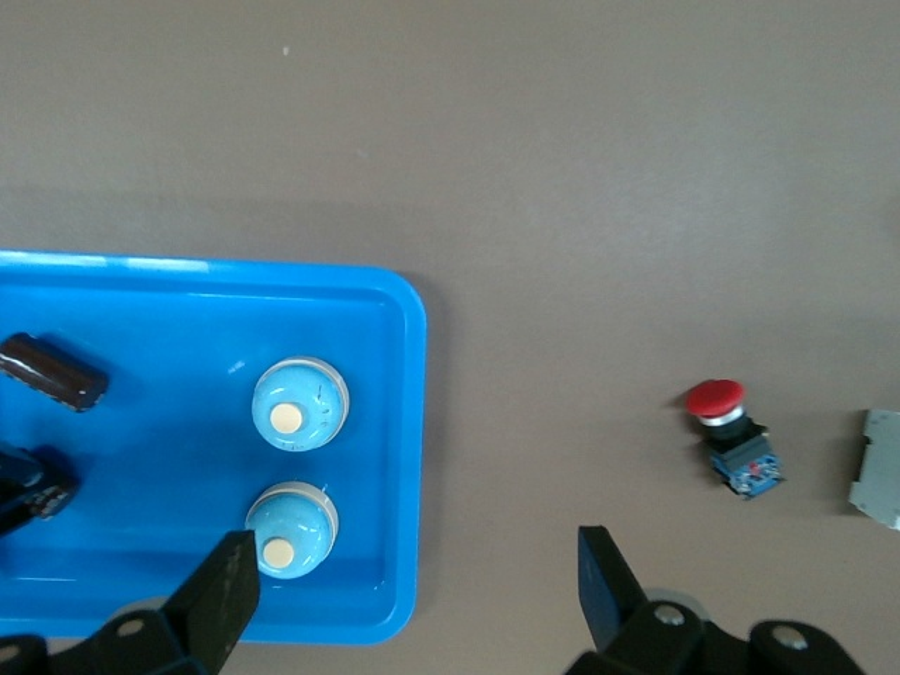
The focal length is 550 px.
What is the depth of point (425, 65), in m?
0.355
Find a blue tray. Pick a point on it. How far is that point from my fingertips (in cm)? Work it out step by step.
Where the fingertips would meet: pixel (417, 537), depth ≈ 16.4 cm
Blue tray: pixel (173, 463), depth ≈ 38.7 cm
Ahead = object depth - fingertip depth = 38.7 - 16.4 = 22.3 cm
Right of the fingertips ≈ -18.9 cm
Down from the fingertips ≈ 2.9 cm
Total distance = √(ahead² + right² + down²) = √(22.3² + (-18.9)² + 2.9²) = 29.4 cm
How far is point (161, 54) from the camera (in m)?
0.350
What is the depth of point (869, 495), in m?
0.384
